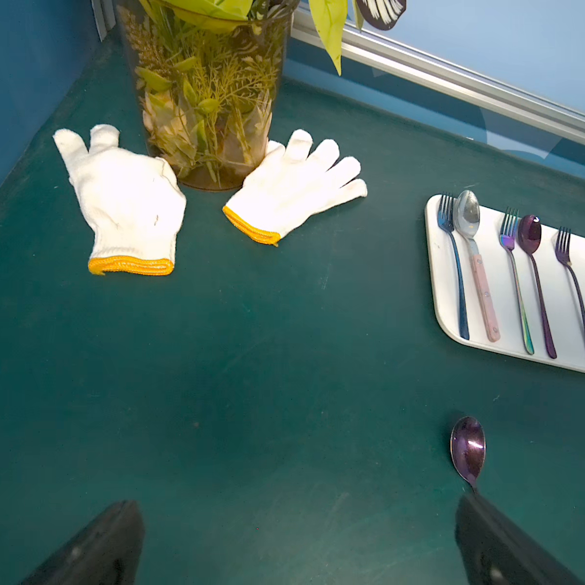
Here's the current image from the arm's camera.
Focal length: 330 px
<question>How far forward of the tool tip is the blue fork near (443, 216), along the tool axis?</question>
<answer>~37.5 centimetres</answer>
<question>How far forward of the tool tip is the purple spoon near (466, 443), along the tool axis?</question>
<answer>~15.2 centimetres</answer>
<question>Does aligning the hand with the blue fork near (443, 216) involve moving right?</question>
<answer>yes</answer>
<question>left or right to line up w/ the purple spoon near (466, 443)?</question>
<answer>right</answer>
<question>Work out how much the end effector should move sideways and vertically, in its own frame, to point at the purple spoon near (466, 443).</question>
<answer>right: 15.2 centimetres, down: 15.4 centimetres</answer>
